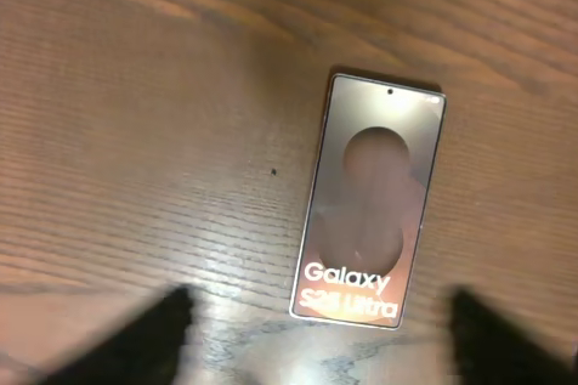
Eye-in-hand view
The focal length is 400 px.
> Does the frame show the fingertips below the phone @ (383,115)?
Yes.
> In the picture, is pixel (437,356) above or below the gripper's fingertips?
In the picture, pixel (437,356) is below the gripper's fingertips.
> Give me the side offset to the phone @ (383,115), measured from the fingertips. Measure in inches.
1.5 in to the right, more or less.
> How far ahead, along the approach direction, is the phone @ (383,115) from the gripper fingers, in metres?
About 0.172 m along the axis.
